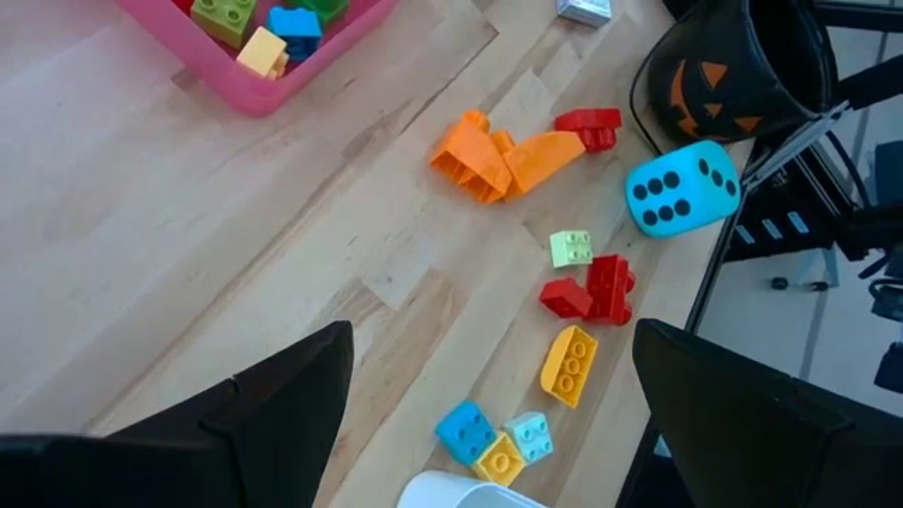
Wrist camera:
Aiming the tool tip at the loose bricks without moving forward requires 0.09m to the right and 0.16m down.
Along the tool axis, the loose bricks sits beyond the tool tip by 0.24m.
